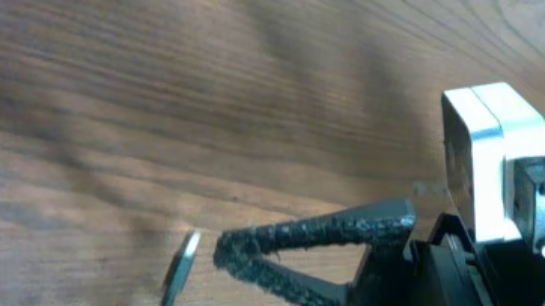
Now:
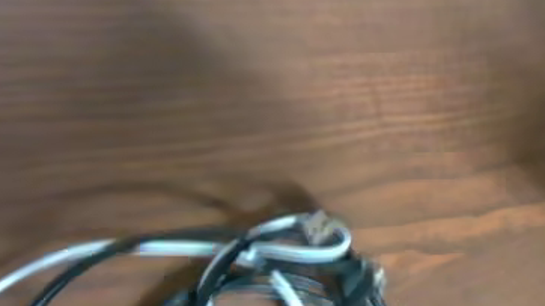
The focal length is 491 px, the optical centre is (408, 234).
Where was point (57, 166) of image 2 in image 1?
[47, 63]
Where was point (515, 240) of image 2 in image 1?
hidden
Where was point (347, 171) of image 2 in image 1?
[263, 143]
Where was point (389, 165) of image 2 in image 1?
[294, 149]
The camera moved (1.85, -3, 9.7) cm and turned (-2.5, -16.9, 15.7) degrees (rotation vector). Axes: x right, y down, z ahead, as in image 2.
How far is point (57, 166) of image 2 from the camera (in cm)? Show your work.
In image 1: (47, 63)
Lens distortion: too large to triangulate
Depth by eye ≈ 20.3 cm
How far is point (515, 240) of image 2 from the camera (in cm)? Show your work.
In image 1: hidden, so can't triangulate
Depth by eye ≈ 31.8 cm
